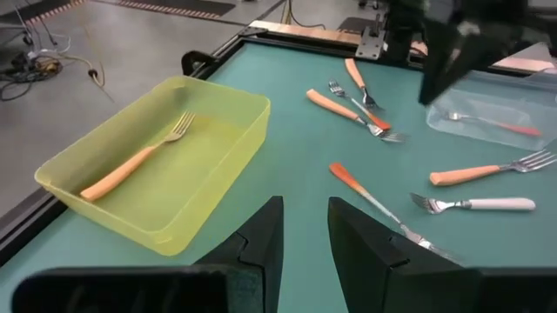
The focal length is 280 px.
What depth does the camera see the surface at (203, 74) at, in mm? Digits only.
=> 584
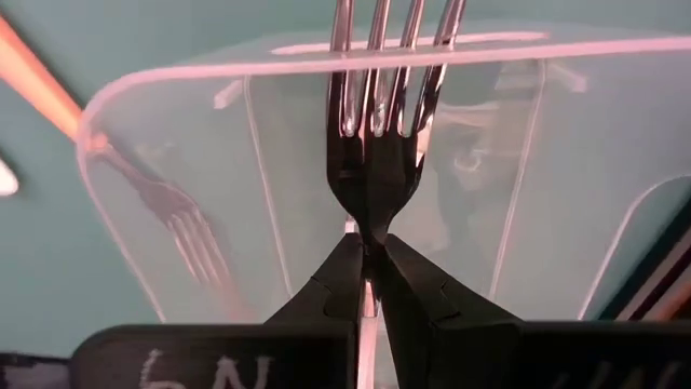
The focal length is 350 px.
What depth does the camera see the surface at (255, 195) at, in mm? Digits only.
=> 178
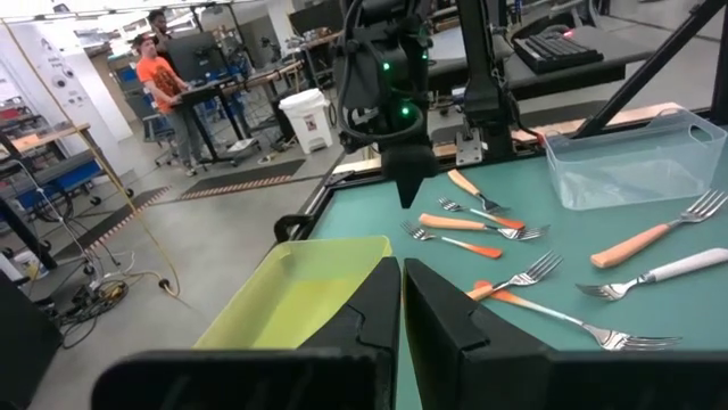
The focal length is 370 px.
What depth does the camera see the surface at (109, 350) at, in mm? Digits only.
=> 2168
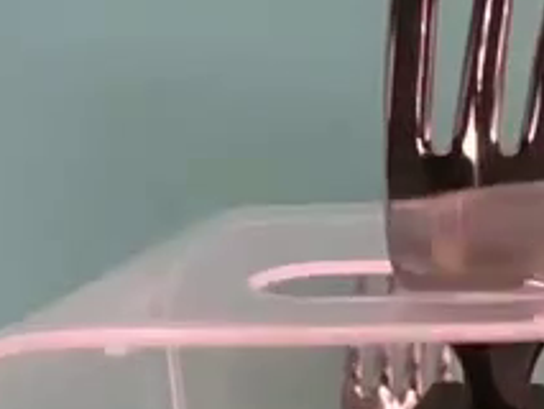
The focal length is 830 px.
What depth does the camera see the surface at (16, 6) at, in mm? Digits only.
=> 178
